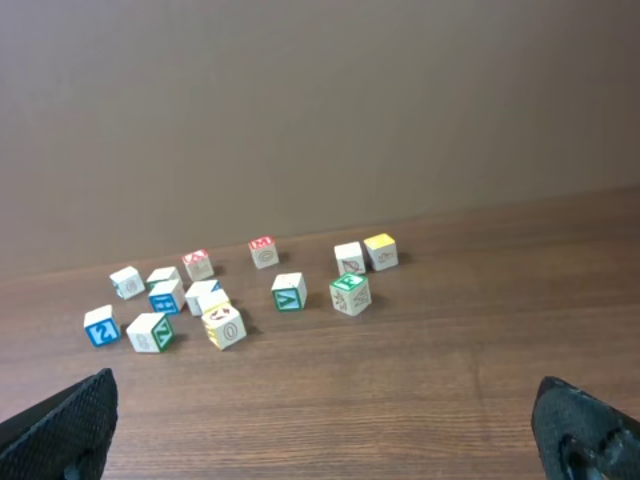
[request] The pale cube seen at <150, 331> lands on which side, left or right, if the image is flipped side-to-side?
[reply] Right
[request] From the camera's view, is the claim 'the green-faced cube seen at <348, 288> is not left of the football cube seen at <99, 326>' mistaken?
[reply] No
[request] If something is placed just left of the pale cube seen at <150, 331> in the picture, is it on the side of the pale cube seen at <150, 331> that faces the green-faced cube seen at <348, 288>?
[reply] No
